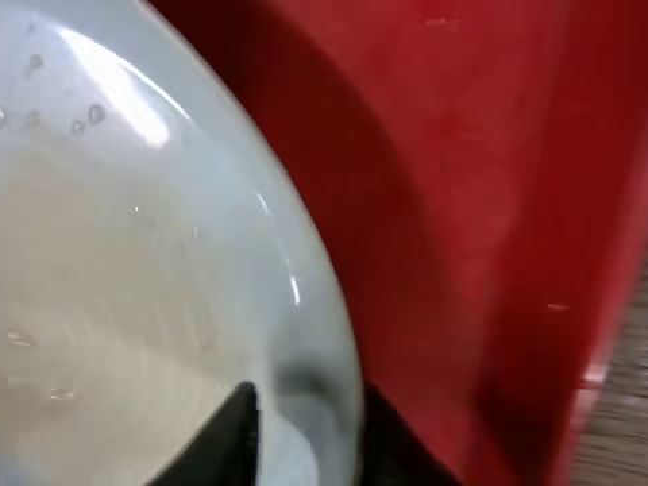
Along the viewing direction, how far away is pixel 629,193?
I'd estimate 7.4 centimeters.
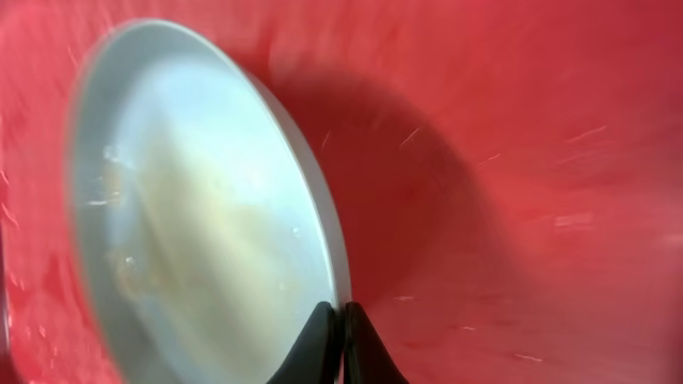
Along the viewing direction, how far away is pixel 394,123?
I'd estimate 16.0 centimeters.
